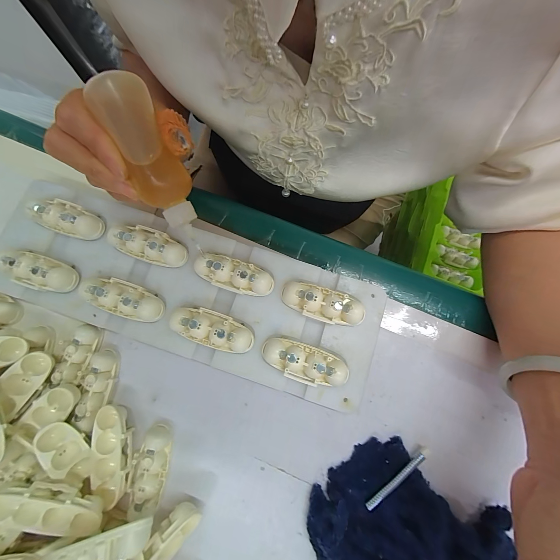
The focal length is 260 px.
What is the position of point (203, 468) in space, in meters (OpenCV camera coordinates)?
(-0.059, 0.145, 0.199)

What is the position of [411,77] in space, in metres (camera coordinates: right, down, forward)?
(0.094, -0.146, 0.186)

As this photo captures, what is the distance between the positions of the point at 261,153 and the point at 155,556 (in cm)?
31.3

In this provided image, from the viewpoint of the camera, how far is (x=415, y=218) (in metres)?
0.432

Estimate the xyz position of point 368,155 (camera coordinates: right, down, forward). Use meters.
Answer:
(0.085, -0.120, 0.249)

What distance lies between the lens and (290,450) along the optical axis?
20.0 centimetres

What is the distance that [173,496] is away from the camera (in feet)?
0.647

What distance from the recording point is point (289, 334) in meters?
0.200

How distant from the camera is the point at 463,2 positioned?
148 millimetres

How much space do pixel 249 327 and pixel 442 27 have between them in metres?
0.232

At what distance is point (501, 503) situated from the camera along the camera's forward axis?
184 mm

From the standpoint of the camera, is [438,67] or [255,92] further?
[255,92]

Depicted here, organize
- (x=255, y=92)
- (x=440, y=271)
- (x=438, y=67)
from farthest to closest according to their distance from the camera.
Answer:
(x=440, y=271)
(x=255, y=92)
(x=438, y=67)

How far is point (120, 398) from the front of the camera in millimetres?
208

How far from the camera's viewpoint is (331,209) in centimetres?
38.0

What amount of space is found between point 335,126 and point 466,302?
0.191m

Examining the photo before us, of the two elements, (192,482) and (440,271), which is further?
(440,271)

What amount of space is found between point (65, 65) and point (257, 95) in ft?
3.590

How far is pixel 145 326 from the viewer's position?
201mm

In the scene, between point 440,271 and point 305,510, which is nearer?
point 305,510

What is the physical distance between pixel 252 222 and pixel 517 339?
22.4 cm

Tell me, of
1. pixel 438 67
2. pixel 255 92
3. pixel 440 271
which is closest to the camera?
pixel 438 67
